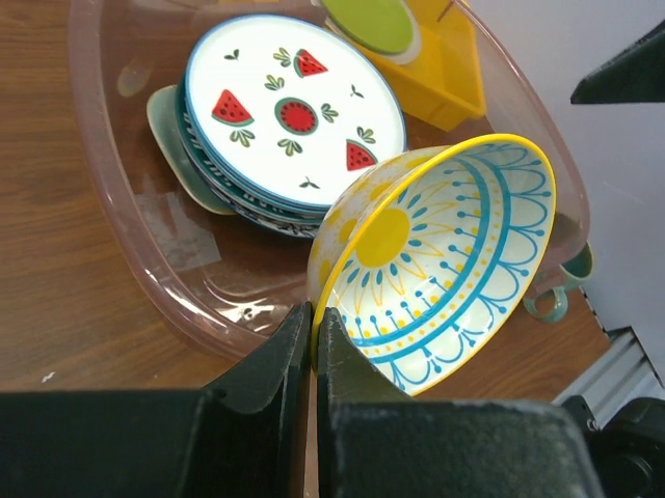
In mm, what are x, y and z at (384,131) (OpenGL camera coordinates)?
(45, 120, -400)

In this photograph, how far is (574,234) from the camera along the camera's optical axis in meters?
0.354

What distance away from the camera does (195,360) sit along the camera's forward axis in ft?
1.041

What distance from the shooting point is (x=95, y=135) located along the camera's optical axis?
0.608ft

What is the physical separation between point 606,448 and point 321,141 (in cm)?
35.8

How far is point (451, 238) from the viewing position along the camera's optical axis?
20.2 cm

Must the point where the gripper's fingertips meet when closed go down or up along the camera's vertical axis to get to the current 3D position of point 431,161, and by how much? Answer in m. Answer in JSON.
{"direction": "up", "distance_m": 0.052}

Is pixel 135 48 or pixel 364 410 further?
pixel 135 48

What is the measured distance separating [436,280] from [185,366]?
21.2 centimetres

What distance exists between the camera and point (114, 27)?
234 mm

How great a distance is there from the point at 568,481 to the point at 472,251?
0.589ft

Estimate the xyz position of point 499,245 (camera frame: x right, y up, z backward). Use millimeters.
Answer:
(77, 3, -194)

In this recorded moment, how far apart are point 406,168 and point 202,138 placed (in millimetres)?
232

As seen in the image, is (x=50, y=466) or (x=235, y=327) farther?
(x=235, y=327)

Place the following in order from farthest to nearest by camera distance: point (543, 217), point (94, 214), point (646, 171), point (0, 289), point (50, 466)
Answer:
point (646, 171) → point (94, 214) → point (0, 289) → point (543, 217) → point (50, 466)

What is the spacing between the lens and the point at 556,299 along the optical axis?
0.454m

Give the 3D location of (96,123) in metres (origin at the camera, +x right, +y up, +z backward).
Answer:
(-0.114, 0.060, -0.187)

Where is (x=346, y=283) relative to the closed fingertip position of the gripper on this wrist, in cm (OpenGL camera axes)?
(1.2, 1.0, -4.0)

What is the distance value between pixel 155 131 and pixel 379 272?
0.811 ft

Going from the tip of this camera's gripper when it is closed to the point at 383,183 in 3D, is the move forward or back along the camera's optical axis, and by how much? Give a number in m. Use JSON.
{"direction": "back", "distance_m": 0.020}

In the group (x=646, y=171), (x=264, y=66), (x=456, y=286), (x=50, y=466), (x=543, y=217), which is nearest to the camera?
(x=50, y=466)

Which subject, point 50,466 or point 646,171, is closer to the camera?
point 50,466

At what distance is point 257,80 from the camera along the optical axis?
0.362 metres

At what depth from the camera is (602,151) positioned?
0.590 m

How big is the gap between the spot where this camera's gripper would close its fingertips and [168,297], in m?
0.072

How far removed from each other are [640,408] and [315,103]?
1.366 feet

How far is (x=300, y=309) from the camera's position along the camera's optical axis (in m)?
0.136
